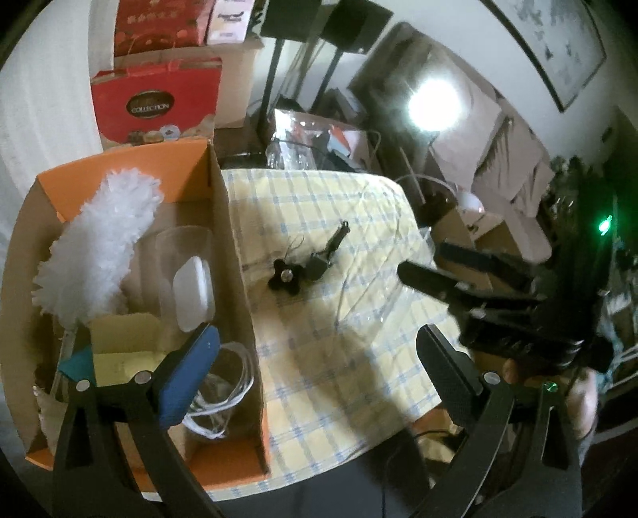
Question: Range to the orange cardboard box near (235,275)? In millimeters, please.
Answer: It's roughly 185 mm from the lens.

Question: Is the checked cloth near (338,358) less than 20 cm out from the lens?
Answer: Nope

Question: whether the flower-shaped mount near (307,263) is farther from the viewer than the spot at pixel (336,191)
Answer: Nope

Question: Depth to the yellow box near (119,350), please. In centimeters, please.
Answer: Maybe 13.0 cm.

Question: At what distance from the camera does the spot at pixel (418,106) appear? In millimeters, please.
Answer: The camera is 588 mm from the spot at pixel (418,106).

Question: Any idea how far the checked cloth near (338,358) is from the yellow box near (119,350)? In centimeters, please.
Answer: Around 23.2 cm, point to point.

